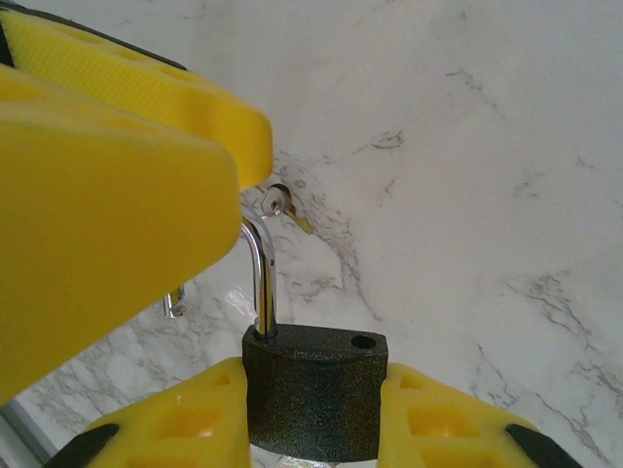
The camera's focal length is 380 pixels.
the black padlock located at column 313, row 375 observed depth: 7.9 cm.
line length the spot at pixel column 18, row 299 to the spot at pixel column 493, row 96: 16.4 cm.
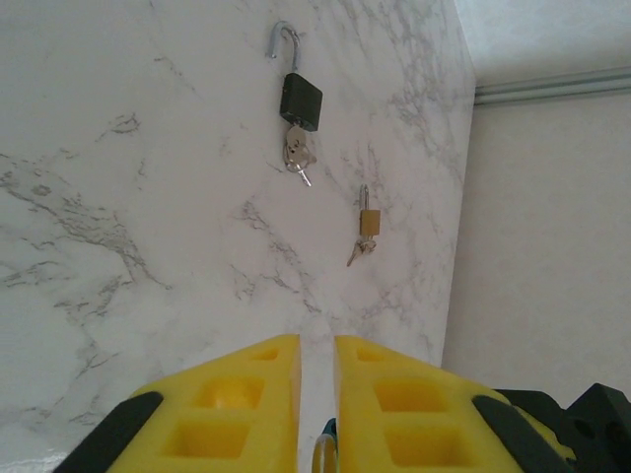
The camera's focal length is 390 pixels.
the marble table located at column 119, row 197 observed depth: 16.6 cm.
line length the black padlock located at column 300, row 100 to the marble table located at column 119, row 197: 13.7 cm.
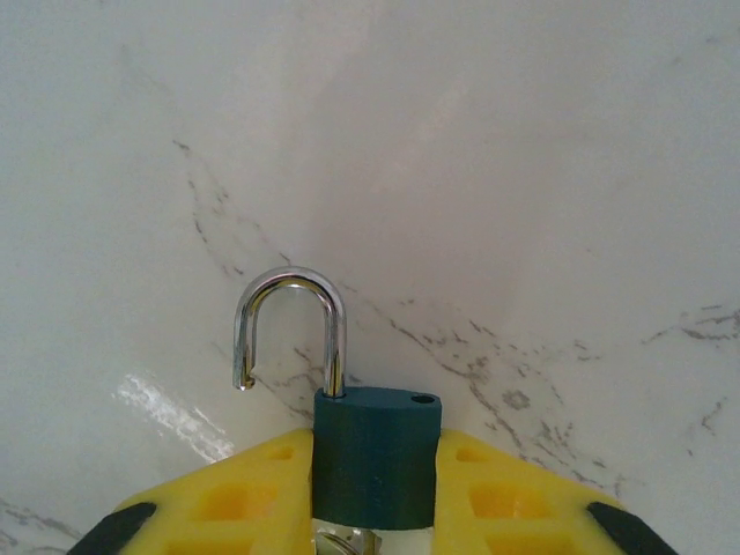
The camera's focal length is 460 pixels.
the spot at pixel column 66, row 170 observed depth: 9.1 cm.
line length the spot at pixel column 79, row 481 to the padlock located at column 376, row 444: 6.5 cm.
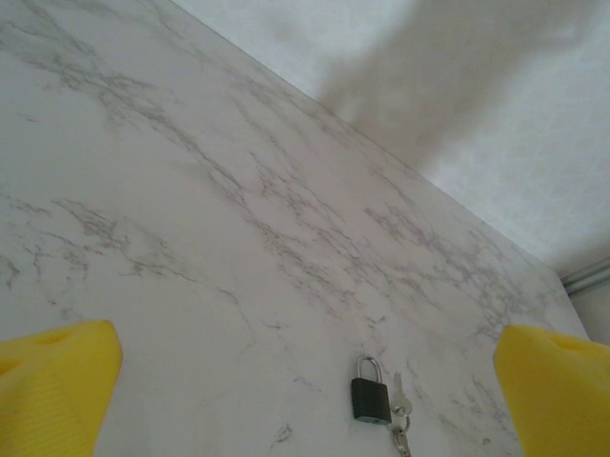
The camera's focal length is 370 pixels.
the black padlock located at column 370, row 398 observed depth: 27.6 cm.
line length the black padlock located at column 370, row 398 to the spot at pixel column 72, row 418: 23.8 cm.
